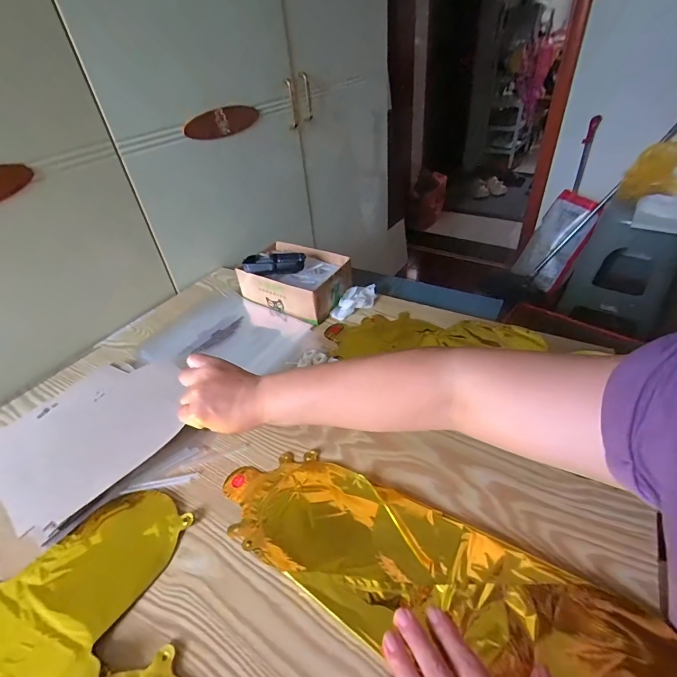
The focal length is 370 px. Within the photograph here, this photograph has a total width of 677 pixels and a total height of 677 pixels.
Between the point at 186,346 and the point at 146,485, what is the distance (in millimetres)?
241

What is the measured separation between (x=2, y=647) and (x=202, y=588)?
168 mm

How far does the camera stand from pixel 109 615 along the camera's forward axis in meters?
0.337

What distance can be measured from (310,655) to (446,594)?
12.4cm

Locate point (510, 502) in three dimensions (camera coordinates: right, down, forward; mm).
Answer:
(179, 171, 389)

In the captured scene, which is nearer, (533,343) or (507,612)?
(507,612)

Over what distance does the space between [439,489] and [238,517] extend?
0.217 m

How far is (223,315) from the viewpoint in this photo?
0.668 metres

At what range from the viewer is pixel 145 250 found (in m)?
0.713

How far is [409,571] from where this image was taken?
343 mm

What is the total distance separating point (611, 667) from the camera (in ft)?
0.927

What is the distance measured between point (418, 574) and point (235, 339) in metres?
0.441

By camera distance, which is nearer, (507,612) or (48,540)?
(507,612)

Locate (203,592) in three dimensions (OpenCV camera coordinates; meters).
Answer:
(-0.125, 0.236, 0.348)

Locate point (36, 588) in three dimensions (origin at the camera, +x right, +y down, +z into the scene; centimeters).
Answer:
(-28.8, 23.9, 35.7)

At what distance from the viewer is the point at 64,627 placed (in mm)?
332

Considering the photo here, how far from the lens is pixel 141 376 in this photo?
1.815 ft

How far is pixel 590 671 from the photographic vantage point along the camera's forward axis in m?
0.282

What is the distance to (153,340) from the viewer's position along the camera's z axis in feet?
2.106

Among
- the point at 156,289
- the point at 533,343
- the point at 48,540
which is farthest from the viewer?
the point at 156,289

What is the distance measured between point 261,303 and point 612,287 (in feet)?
7.352

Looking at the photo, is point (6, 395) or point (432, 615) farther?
point (6, 395)

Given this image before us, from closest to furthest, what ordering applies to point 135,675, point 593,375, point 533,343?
point 593,375
point 135,675
point 533,343
